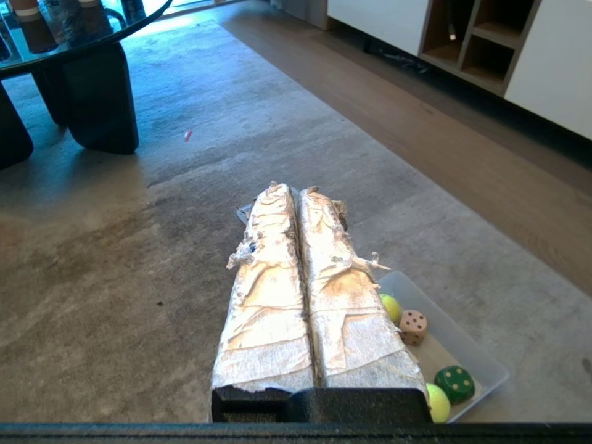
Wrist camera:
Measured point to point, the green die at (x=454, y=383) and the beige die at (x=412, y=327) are 11.8 centimeters apart.
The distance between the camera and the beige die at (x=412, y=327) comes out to 76.6 centimeters.
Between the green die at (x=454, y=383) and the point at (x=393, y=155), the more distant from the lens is the point at (x=393, y=155).
